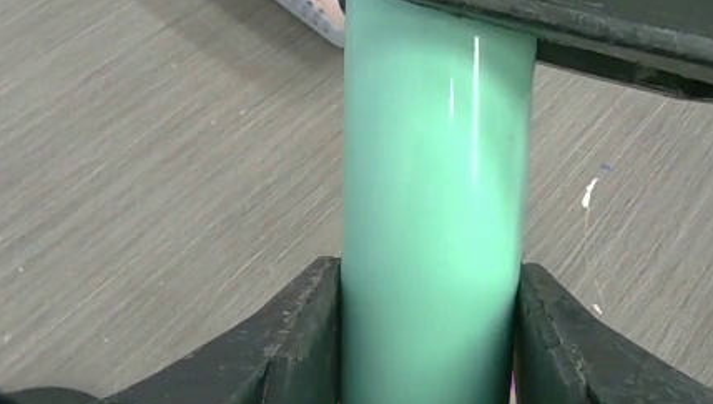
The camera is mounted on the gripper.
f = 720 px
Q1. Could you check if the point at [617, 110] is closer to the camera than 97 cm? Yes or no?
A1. Yes.

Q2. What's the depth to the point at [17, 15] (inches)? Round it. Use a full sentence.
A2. From the lens, the point at [17, 15] is about 21 in away.

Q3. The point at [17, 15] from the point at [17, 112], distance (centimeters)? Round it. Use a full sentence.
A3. In the real scene, the point at [17, 15] and the point at [17, 112] are separated by 9 cm, point to point.

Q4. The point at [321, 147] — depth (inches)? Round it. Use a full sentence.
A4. The z-distance from the camera to the point at [321, 147] is 20 in.

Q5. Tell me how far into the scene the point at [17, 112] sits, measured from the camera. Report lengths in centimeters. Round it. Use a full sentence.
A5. Looking through the camera, the point at [17, 112] is about 50 cm away.

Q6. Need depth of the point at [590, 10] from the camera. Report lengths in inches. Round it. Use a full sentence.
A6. The point at [590, 10] lies at roughly 4 in from the camera.

